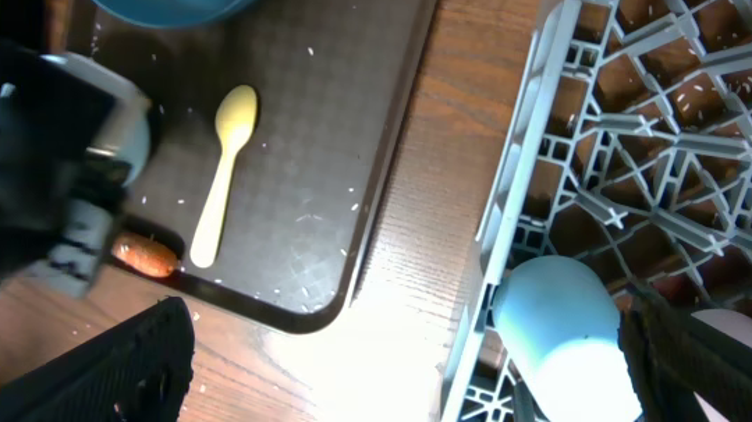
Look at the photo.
The sideways correction needed to align the end effector with the pale yellow spoon at (237, 113) is 5.2 in to the left.
Only counting the approach direction, the pale yellow spoon at (237, 113) is forward of the fingertip plane by 11.0 in.
I need to move sideways to line up with the large dark brown serving tray at (323, 45), and the move is 2.4 in to the left.
The distance from the fingertips to the grey rack at (710, 187) is 11.5 in.
